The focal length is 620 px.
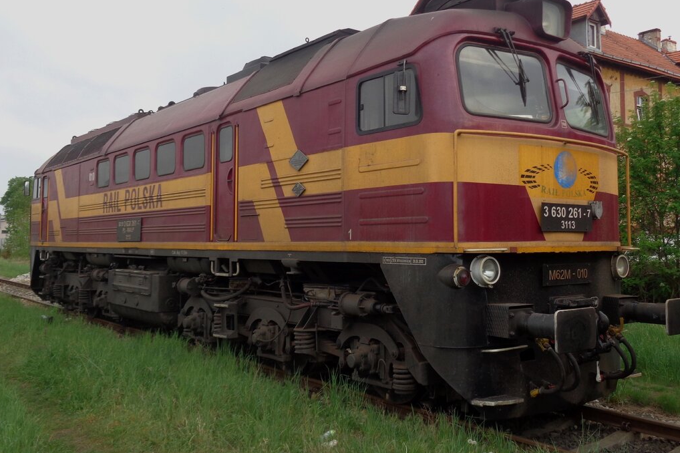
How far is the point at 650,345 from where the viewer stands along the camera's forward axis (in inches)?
314

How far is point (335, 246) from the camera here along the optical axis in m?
6.16

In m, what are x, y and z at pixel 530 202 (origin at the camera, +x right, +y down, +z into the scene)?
(1.68, -0.21, 5.48)

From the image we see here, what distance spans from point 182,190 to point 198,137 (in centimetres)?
83

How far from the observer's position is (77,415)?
5829 millimetres

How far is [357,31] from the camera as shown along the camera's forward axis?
7111 mm

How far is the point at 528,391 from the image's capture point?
17.6 feet

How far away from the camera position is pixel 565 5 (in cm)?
607

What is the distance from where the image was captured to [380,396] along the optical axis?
6.44 metres

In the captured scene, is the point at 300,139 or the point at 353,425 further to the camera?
the point at 300,139

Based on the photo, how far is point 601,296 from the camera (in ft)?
20.0

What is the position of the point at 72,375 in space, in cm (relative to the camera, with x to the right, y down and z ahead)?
(-288, 161, 676)

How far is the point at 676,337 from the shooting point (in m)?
8.42

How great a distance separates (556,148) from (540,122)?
0.28m

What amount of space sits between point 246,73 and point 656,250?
7.84m

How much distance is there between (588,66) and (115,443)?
5.75m

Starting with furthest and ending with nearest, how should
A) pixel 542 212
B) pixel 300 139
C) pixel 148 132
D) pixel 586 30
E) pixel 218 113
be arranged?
1. pixel 586 30
2. pixel 148 132
3. pixel 218 113
4. pixel 300 139
5. pixel 542 212

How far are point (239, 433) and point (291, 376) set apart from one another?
7.49 feet

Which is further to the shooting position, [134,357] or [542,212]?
[134,357]

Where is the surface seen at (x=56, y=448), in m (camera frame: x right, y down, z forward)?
(-2.19, 1.71, 4.85)

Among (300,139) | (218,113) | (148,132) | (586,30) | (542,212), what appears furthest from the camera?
(586,30)

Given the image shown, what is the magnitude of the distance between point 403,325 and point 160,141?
5.50m

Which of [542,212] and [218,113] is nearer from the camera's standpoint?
[542,212]
